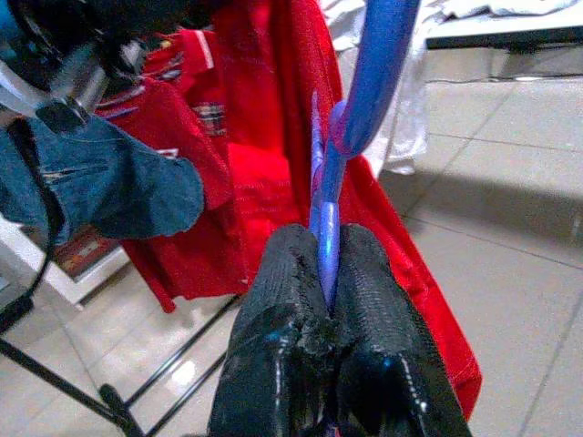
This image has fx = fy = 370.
Tell me the distance from the viewpoint to the blue bar at pixel <325, 223>.
a) 0.081 metres
b) 0.031 metres
c) 0.050 metres
-> a
Need depth of the spot at pixel <297, 102> from the camera.
a) 0.160 metres
b) 0.258 metres
-> a
The spot at pixel <323, 234> is how far from the camera?
a) 0.041 metres
b) 0.080 metres
-> b
whether the spot at pixel <61, 94> is farther from the viewer than the spot at pixel <106, 52>
a) Yes
b) No
-> b
Tell me the distance between the camera and the spot at pixel <558, 377>.
a) 1.418 metres
b) 0.780 metres
-> b
Say the depth of the spot at pixel <342, 296>.
a) 0.034 metres
b) 0.282 metres
c) 0.139 metres
d) 0.068 metres
-> d
